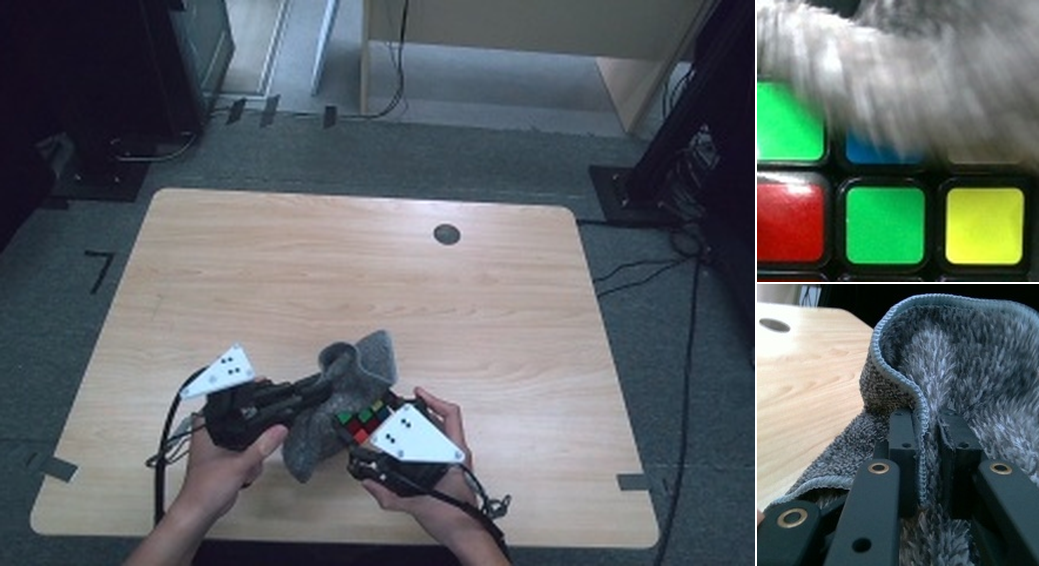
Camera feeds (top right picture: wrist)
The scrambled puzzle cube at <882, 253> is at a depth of 9 cm.
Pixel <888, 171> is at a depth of 8 cm.
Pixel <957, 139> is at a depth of 9 cm.
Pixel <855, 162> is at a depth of 8 cm.
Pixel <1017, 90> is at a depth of 9 cm.
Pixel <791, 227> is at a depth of 8 cm.
